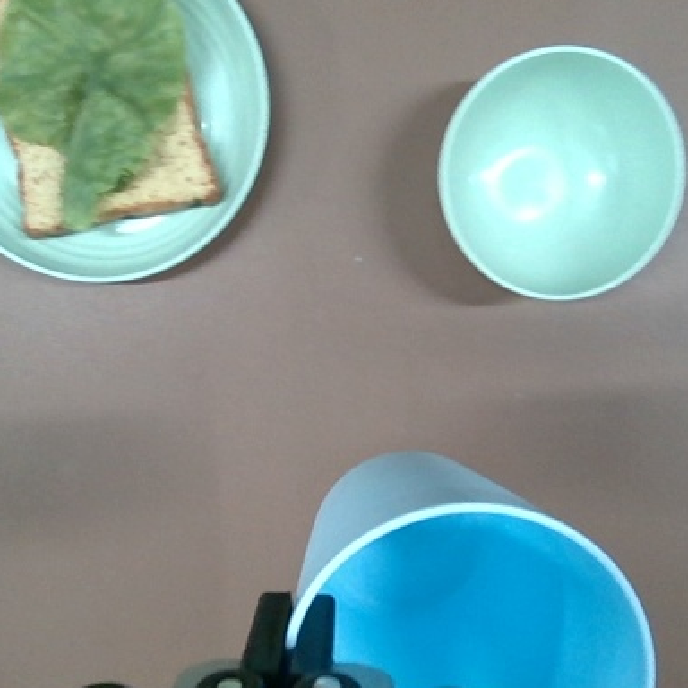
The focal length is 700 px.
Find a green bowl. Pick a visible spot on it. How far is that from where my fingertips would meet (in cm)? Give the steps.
Where the fingertips would meet: pixel (295, 659), depth ≈ 16.4 cm
Green bowl: pixel (561, 172), depth ≈ 42.1 cm
Forward = object depth − fingertip depth = 42.1 − 16.4 = 25.7 cm
Right of the fingertips ≈ 14.6 cm
Down from the fingertips ≈ -19.8 cm
Total distance = √(forward² + right² + down²) = √(25.7² + 14.6² + (-19.8)²) = 35.6 cm
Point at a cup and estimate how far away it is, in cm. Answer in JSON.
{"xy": [466, 590], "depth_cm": 22.1}
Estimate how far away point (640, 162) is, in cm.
39.8
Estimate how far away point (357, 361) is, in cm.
44.3
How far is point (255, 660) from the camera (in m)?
0.131
